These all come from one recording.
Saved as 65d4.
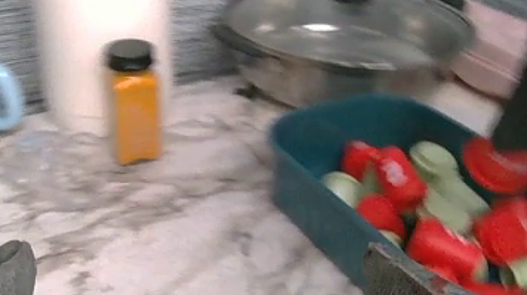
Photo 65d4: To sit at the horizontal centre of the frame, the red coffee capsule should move left.
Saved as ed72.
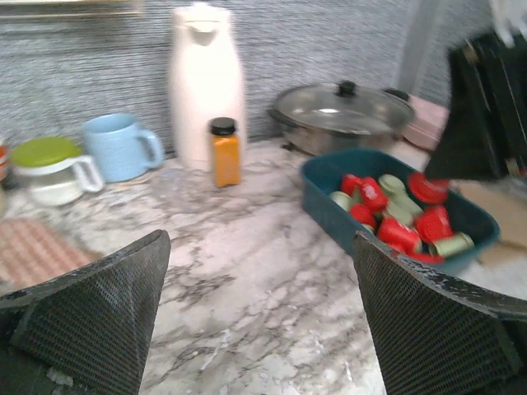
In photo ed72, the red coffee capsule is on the right.
